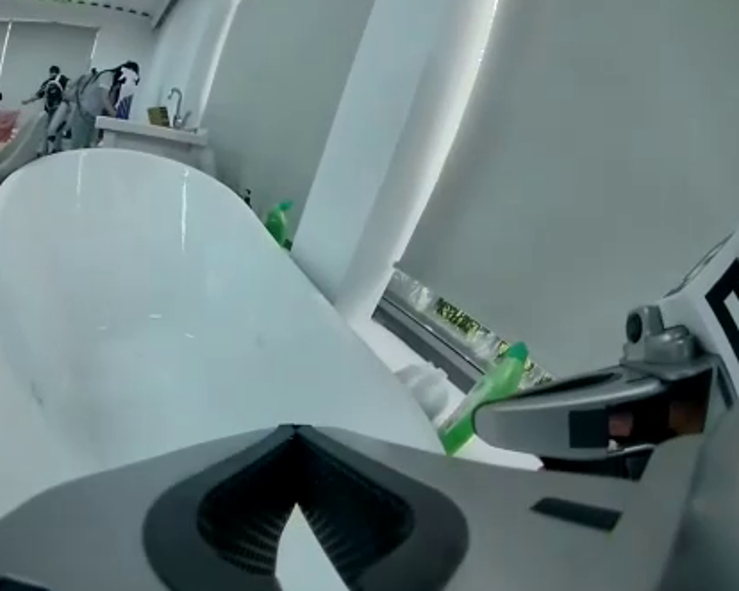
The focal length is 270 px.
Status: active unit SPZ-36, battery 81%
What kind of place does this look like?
It looks like a bright indoor room with pale walls and bathroom fixtures, where people are working in the background.

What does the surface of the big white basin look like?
It is smooth and glossy, with bright streaks of reflected light.

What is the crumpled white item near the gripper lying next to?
It is lying next to a green bottle.

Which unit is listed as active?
The active unit is SPZ-36.

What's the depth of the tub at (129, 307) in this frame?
Its depth is about 611 millimeters.

